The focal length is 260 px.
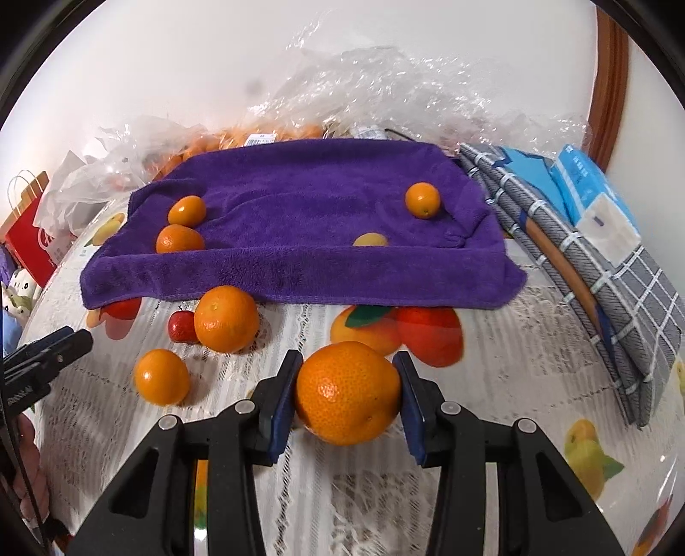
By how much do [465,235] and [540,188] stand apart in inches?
5.36

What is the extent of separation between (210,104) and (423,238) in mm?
456

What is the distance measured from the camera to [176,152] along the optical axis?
0.30m

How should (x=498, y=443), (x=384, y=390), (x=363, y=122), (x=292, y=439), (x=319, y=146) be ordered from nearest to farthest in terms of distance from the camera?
(x=498, y=443), (x=384, y=390), (x=292, y=439), (x=319, y=146), (x=363, y=122)

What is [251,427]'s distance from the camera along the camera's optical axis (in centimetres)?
7.1

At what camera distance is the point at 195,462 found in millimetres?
62

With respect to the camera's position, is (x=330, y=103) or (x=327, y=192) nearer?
(x=327, y=192)

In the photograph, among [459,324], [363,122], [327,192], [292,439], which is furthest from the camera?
[363,122]

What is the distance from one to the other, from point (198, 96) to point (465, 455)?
578mm

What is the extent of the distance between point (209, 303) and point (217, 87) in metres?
0.44

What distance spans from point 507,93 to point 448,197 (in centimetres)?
33.7

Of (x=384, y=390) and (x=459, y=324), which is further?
(x=459, y=324)

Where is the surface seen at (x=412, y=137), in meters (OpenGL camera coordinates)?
(0.086, 0.204, -0.299)

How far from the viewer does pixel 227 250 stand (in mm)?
152

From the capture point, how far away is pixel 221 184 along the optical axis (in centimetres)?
28.2

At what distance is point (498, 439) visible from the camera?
6.3 centimetres

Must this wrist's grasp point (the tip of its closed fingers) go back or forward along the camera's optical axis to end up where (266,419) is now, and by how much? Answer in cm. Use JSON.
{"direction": "back", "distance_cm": 5.8}

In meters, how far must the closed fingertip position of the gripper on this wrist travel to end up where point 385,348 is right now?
0.03

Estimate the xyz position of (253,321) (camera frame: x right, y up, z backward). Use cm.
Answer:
(-5.3, -1.7, -14.2)

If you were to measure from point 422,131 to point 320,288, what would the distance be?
0.29m

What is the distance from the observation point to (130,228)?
18.6 cm

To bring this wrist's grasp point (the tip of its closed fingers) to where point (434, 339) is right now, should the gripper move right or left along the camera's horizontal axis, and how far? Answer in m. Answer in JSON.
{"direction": "right", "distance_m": 0.052}

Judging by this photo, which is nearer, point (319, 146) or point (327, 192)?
point (327, 192)

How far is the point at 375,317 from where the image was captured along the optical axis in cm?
16.5

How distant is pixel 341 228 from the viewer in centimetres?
21.7

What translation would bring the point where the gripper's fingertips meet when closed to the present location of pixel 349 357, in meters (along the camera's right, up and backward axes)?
(0.000, 0.013, 0.036)

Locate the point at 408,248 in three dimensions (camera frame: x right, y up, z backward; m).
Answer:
(0.036, 0.025, -0.151)
